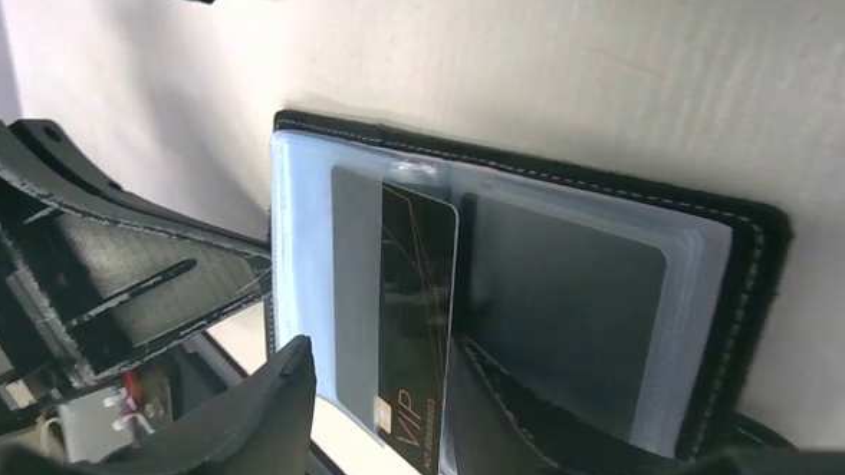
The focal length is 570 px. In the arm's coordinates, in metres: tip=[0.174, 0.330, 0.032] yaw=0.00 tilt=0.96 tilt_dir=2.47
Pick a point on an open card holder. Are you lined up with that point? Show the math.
Open card holder: at (574, 302)
Where the gripper would land, going straight down: (423, 326)
Offset right in the picture ≈ 0.041 m
Offset up in the picture ≈ 0.018 m
Picture right, in the arm's axes = (cos(yaw), sin(yaw)) = (cos(0.00), sin(0.00)) = (1.000, 0.000)
Picture up, in the arm's axes = (-sin(yaw), cos(yaw)) = (0.000, 1.000)
Move = offset right · picture right + offset up · picture up = 0.041 · (1.000, 0.000) + 0.018 · (0.000, 1.000) = (0.041, 0.018) m
Goal = tip + move = (0.174, 0.330) + (0.041, 0.018) = (0.215, 0.348) m
Distance to move = √(0.041² + 0.018²) = 0.045 m
Lined up (within 0.02 m)? 0.045 ≥ 0.02, so no
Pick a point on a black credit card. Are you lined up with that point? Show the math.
Black credit card: at (417, 289)
Where the gripper would land, going straight down: (423, 326)
Offset right in the picture ≈ -0.003 m
Offset up in the picture ≈ 0.010 m
Picture right, in the arm's axes = (cos(yaw), sin(yaw)) = (cos(0.00), sin(0.00)) = (1.000, 0.000)
Picture up, in the arm's axes = (-sin(yaw), cos(yaw)) = (0.000, 1.000)
Move = offset right · picture right + offset up · picture up = -0.003 · (1.000, 0.000) + 0.010 · (0.000, 1.000) = (-0.003, 0.010) m
Goal = tip + move = (0.174, 0.330) + (-0.003, 0.010) = (0.171, 0.340) m
Distance to move = √((-0.003)² + 0.010²) = 0.010 m
Lined up (within 0.02 m)? 0.010 < 0.02, so yes
